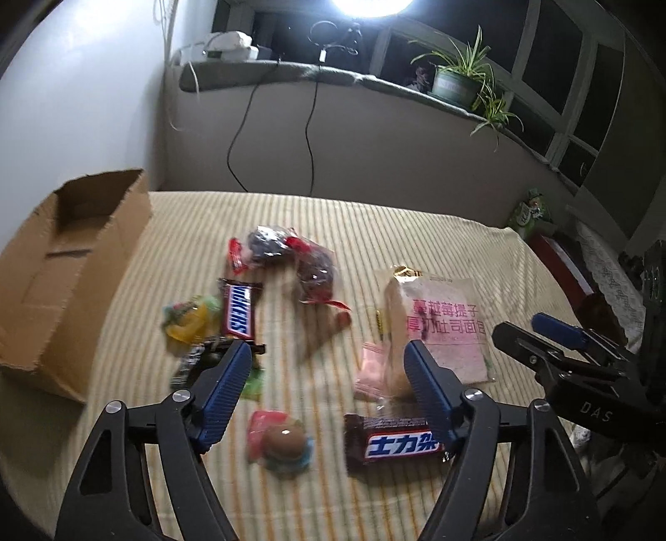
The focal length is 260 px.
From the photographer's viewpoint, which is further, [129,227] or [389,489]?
[129,227]

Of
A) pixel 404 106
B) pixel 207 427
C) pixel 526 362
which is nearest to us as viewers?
pixel 207 427

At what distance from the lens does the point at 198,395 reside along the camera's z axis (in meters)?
0.07

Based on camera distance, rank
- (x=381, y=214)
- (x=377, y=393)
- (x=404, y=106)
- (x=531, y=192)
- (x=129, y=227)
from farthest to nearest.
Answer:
1. (x=531, y=192)
2. (x=404, y=106)
3. (x=381, y=214)
4. (x=129, y=227)
5. (x=377, y=393)

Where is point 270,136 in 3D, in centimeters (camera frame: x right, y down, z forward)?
(-13.3, -32.9, 52.6)

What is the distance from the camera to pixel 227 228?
27.1 cm

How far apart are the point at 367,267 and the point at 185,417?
0.23 metres

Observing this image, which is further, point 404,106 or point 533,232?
point 533,232

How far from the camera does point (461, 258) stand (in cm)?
32.2

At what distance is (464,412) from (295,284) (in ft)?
0.62

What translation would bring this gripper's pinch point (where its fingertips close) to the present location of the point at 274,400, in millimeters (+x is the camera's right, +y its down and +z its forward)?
(-36, 49, 26)

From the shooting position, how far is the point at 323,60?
1.415ft

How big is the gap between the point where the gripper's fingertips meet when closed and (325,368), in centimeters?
6.3

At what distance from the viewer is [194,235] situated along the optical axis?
0.25 meters

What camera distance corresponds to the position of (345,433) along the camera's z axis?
14.8 cm

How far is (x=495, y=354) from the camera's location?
0.700 feet

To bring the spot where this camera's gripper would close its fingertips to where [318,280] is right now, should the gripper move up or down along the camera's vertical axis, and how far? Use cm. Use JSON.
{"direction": "up", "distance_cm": 3.2}

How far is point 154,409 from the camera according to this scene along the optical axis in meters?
0.06

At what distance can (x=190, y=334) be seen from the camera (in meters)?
0.17

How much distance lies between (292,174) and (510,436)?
0.66 m

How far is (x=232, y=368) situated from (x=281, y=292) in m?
0.14

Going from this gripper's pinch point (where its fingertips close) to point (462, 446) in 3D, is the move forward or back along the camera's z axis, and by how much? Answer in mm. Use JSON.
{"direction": "back", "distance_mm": 78}

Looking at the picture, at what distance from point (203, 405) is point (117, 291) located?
198 millimetres

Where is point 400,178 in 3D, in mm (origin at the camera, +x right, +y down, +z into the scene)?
(201, -271, 652)

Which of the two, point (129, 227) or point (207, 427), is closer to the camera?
point (207, 427)

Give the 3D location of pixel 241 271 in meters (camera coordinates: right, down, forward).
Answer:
(-0.075, -0.004, 0.213)

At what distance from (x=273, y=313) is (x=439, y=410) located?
0.16m
